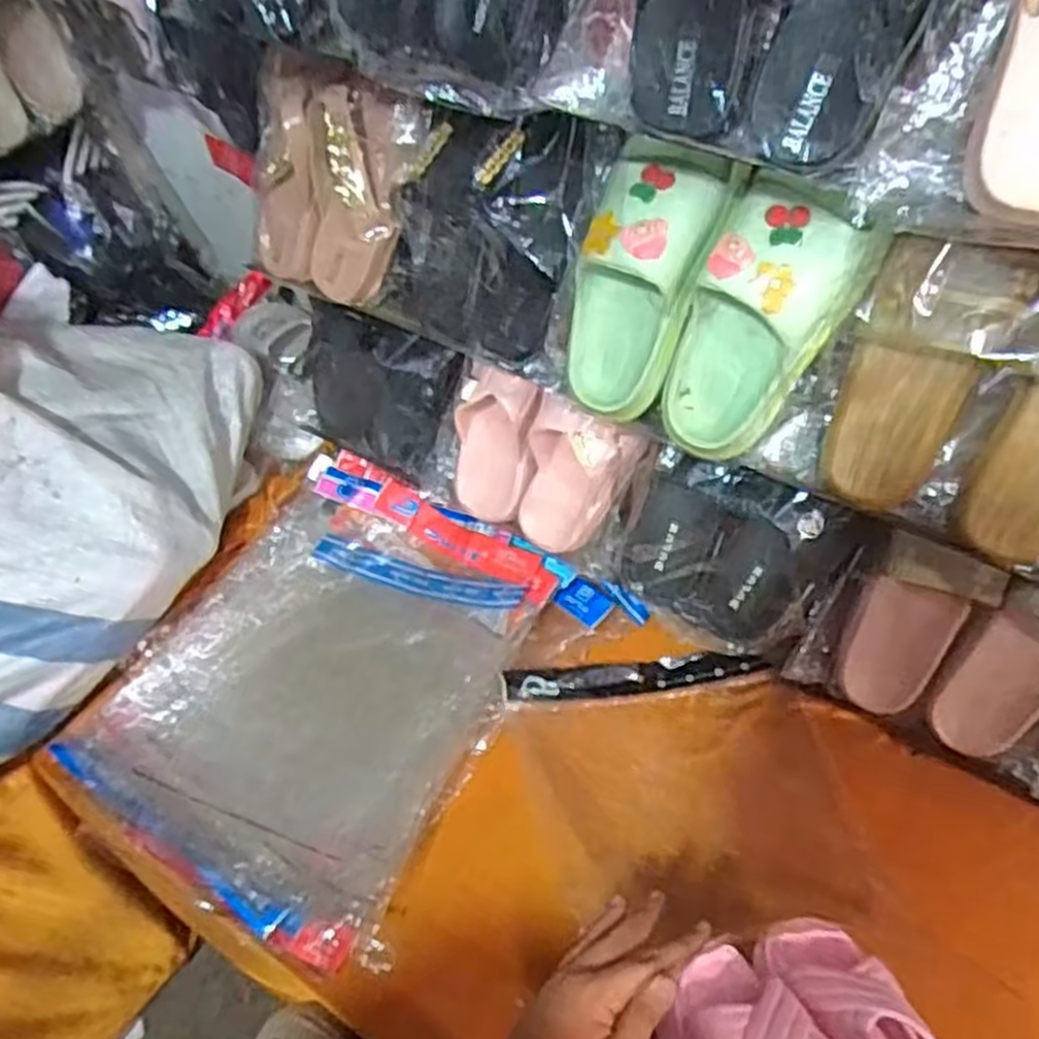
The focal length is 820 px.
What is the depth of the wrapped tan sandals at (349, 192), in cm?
78.3
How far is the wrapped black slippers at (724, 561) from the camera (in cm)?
79.0
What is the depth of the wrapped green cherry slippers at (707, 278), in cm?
61.3
